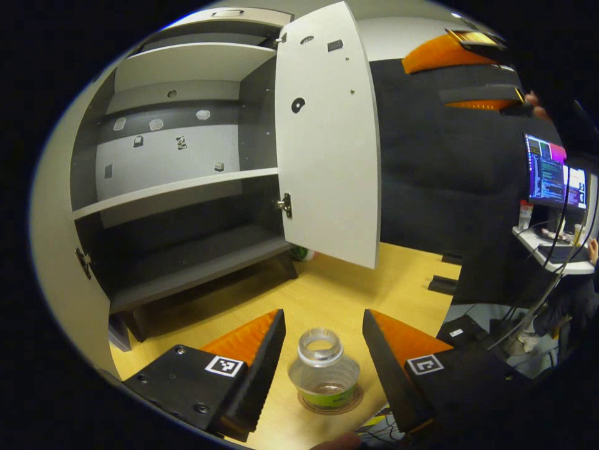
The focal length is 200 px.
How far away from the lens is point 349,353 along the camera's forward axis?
27.8 cm

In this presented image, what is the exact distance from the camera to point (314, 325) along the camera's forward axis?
36.1 cm

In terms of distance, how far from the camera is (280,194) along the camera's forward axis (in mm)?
445

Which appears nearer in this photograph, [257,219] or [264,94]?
[264,94]

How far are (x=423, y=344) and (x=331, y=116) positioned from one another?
344 millimetres

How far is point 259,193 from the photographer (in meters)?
0.523

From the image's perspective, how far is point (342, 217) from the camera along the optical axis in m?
0.326

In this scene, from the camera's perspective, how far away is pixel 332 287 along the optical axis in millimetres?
485

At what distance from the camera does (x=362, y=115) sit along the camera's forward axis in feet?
0.784

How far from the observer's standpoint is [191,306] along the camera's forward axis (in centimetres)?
44.0

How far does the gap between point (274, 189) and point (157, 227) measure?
0.372 m

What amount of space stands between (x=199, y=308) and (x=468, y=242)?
140.8 centimetres

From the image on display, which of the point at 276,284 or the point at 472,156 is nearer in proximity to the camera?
the point at 276,284

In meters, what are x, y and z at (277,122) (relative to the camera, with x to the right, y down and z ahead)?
(-0.055, -0.257, 0.388)

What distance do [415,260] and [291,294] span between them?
40.0 cm

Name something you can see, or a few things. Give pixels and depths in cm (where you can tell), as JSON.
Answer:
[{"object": "round coaster", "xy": [355, 399]}, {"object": "lit monitor", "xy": [548, 172]}, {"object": "cabinet shelves", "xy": [174, 187], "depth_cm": 28.2}, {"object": "clear bottle", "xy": [324, 370]}]

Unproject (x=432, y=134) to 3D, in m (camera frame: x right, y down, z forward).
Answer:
(0.761, -0.623, 0.872)

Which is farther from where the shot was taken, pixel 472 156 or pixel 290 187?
pixel 472 156
